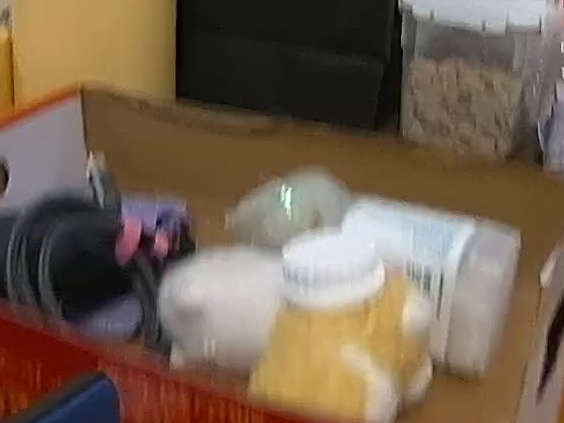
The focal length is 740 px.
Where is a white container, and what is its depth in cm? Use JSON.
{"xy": [473, 44], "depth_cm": 56.1}
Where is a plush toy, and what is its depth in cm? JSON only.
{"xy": [347, 345], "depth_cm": 25.8}
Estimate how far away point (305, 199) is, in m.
0.357
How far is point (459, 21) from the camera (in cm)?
54.9
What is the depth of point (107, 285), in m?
0.329
